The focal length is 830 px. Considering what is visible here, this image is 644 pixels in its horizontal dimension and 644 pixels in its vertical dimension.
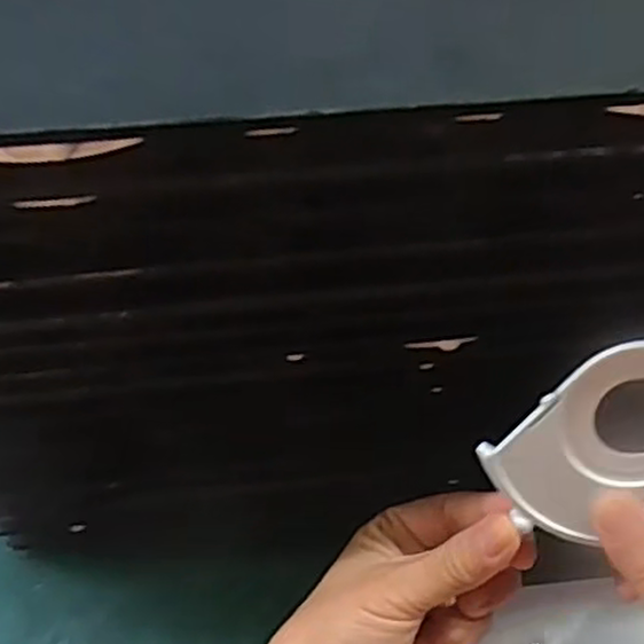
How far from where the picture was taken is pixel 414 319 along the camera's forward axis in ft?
0.999

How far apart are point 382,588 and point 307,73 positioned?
0.174 m

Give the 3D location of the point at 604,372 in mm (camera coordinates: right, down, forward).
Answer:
(92, 16, 256)

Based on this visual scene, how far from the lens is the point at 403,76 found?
229 millimetres

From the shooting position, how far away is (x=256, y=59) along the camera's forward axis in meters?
0.245

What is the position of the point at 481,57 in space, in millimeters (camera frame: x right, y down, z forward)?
(45, -71, 230)

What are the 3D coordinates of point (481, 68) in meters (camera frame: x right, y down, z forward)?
(0.045, -0.067, 0.228)

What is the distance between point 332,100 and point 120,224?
81 millimetres

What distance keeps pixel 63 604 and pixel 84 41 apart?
0.845 ft

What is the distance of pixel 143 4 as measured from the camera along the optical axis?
0.272 m

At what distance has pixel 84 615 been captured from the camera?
395 mm

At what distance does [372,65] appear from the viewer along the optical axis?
0.235 meters

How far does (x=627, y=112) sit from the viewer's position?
9.15 inches

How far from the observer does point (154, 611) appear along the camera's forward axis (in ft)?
1.287

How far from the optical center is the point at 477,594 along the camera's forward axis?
11.87 inches
